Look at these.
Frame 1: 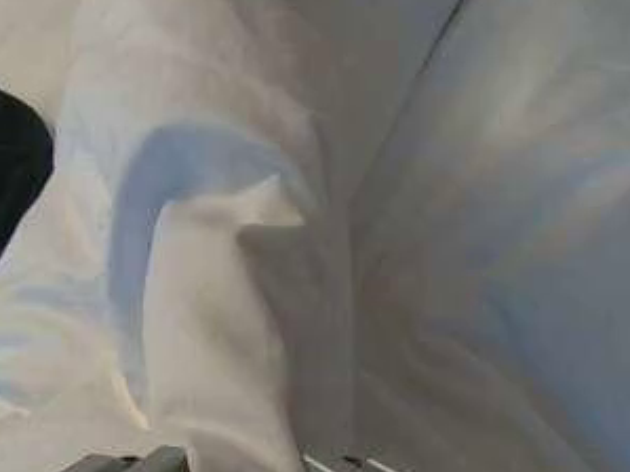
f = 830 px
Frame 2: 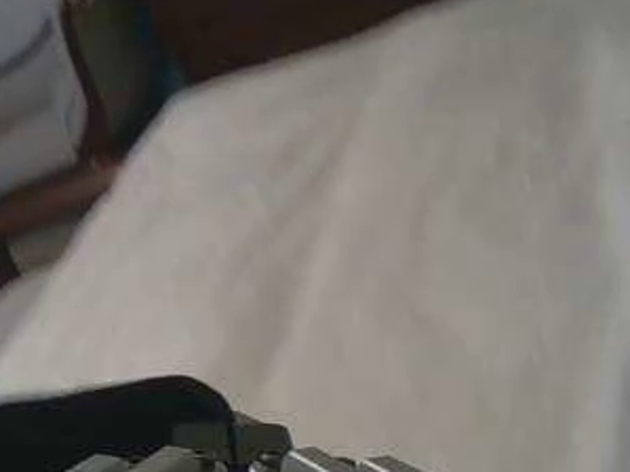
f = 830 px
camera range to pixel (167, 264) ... 99.0 centimeters.
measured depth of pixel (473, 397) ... 59.3 centimeters.
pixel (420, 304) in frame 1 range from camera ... 37.1 centimeters.
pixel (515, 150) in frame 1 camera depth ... 40.6 centimeters.
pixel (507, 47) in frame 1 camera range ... 45.1 centimeters.
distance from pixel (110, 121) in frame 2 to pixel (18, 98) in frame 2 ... 93.6 centimeters.
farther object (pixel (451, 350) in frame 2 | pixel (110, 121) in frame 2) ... Pixel (110, 121) in frame 2.
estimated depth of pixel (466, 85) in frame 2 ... 104.6 centimeters.
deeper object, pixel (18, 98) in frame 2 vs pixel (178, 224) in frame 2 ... Pixel (18, 98) in frame 2.
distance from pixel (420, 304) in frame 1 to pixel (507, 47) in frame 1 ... 16.0 centimeters.
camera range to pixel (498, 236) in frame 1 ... 38.2 centimeters.
